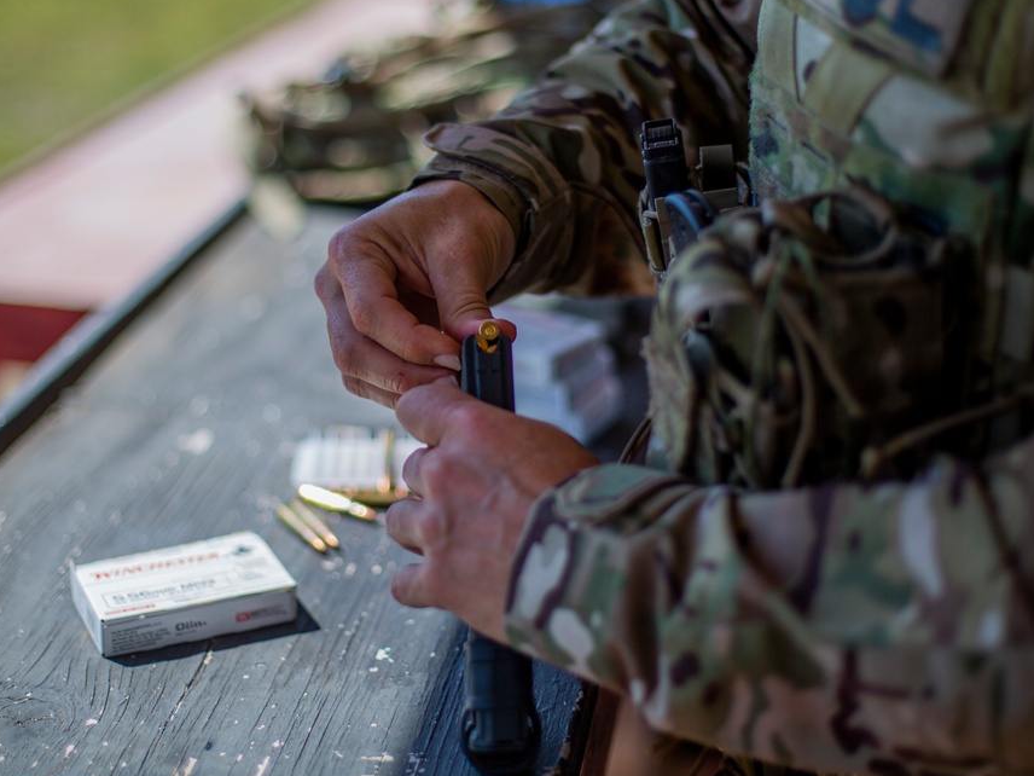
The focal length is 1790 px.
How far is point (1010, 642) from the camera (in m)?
0.488
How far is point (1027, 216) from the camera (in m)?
0.515
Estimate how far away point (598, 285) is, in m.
0.767
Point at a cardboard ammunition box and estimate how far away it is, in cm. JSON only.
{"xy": [184, 594], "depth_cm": 65.7}
